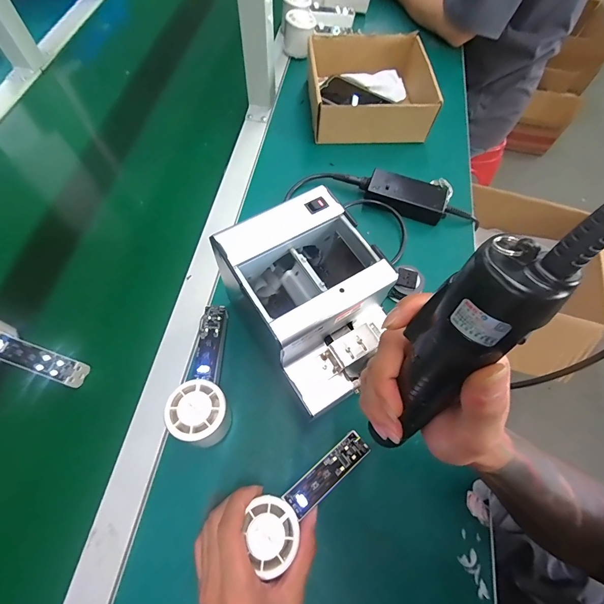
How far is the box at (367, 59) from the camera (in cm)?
57.8
